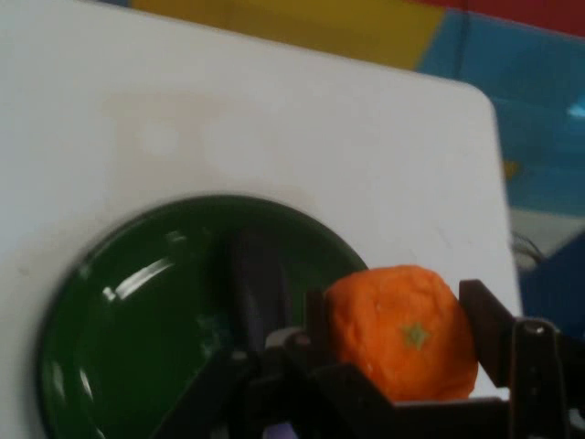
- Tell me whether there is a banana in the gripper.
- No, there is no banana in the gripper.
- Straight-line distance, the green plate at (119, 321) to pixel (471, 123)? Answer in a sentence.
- My estimate is 14.8 inches.
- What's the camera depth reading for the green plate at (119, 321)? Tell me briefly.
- 14.6 inches, roughly.
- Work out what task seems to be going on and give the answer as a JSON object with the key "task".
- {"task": "moving an orange citrus fruit to or from a green plate"}
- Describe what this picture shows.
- A dark gripper holds an orange, wrinkled citrus fruit near the edge of a green plate with a long dark object on it, all over a white table.
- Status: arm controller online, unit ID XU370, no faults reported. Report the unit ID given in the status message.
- The unit ID is XU370.
